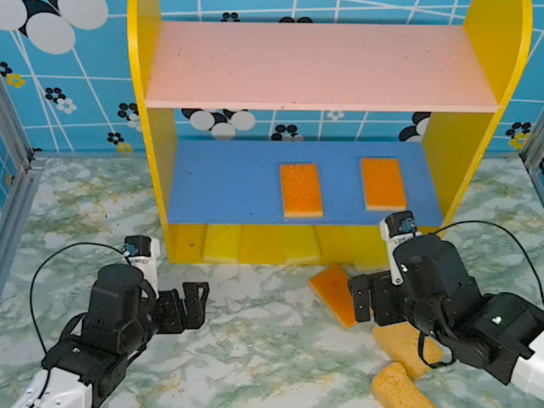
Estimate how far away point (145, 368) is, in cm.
92.0
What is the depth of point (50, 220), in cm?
112.0
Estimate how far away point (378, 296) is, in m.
0.703
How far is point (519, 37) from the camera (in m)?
0.665
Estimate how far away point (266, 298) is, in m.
0.998
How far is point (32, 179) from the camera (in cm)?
120.8
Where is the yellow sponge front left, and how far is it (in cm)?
(222, 243), 105.4 cm
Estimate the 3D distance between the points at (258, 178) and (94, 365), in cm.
49.1
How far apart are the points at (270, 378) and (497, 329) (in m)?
0.457
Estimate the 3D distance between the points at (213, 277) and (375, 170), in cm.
37.1
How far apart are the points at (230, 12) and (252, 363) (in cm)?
64.8
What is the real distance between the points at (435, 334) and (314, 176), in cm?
42.4
